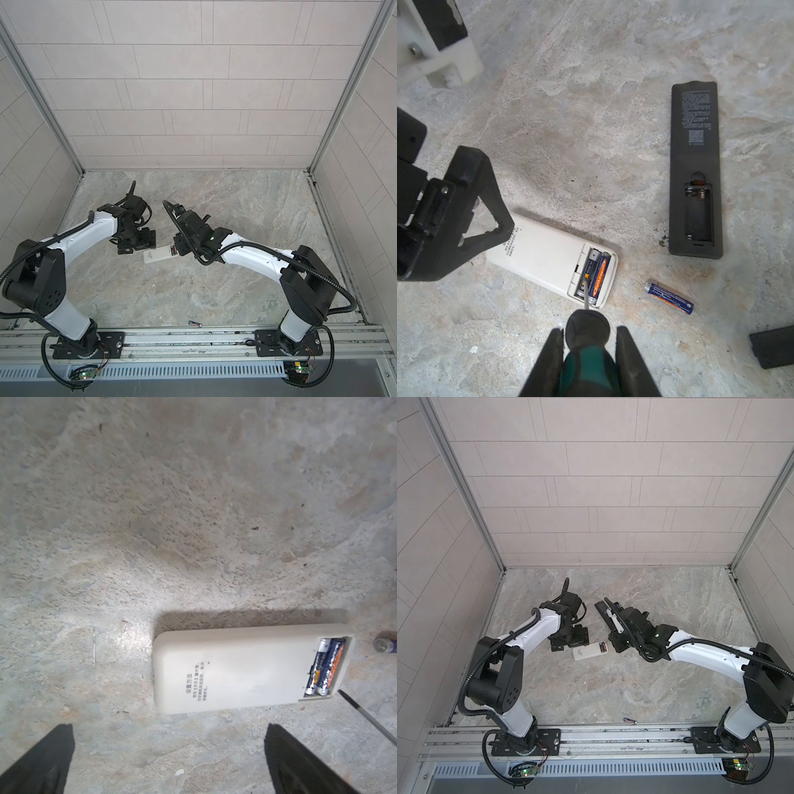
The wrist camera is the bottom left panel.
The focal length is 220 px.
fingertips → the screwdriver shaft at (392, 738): 25.3 centimetres
